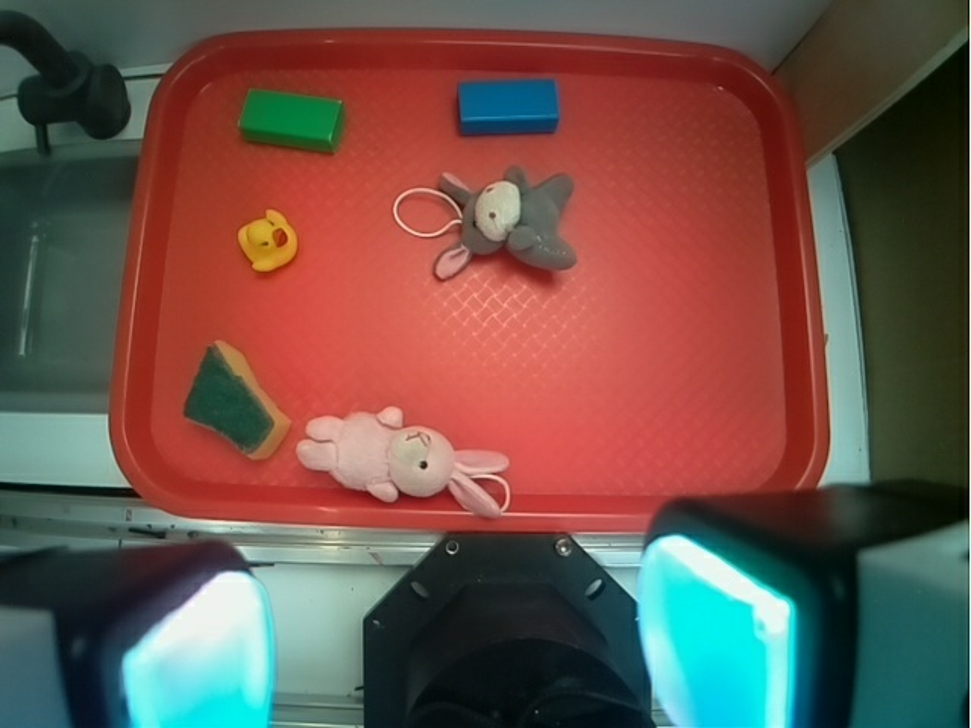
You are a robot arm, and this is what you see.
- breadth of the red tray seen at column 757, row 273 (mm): 409
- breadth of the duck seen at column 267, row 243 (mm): 32
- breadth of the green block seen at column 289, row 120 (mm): 33
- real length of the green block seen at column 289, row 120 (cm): 6.4
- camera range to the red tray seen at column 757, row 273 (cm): 30.1
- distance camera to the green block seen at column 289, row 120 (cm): 29.9
